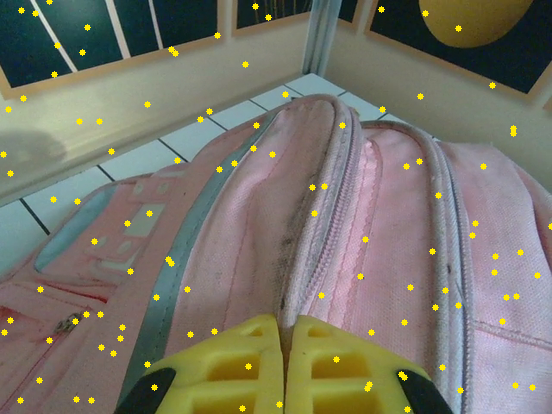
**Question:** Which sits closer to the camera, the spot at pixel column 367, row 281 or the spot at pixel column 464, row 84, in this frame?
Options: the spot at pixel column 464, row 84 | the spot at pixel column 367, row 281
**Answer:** the spot at pixel column 367, row 281

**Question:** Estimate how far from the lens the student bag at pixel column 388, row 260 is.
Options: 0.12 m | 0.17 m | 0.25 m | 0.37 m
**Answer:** 0.12 m

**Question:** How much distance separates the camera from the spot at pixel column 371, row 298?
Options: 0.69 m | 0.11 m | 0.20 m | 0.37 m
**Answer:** 0.11 m

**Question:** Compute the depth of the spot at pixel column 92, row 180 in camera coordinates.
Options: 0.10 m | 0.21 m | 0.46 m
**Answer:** 0.46 m

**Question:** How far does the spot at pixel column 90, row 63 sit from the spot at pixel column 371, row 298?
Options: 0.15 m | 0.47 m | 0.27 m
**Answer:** 0.47 m

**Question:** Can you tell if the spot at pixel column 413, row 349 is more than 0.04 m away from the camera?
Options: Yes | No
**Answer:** Yes

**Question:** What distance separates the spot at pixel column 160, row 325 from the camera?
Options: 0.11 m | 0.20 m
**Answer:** 0.11 m

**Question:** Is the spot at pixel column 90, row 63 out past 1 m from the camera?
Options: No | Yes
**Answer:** No

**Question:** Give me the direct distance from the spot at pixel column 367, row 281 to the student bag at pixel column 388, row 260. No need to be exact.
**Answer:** 0.01 m

